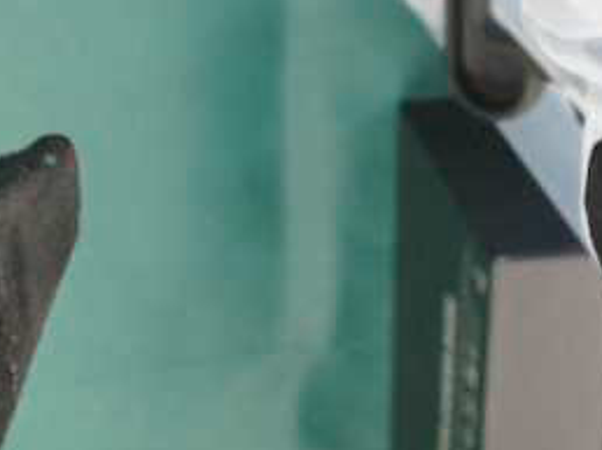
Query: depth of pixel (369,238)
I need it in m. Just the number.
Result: 0.427
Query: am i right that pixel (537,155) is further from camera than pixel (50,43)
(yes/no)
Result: No.
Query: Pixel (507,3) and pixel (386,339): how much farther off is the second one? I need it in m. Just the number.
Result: 0.164
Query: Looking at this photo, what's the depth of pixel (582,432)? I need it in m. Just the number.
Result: 0.362
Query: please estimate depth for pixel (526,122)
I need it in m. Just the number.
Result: 0.304
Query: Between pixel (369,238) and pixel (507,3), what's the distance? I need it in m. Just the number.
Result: 0.154
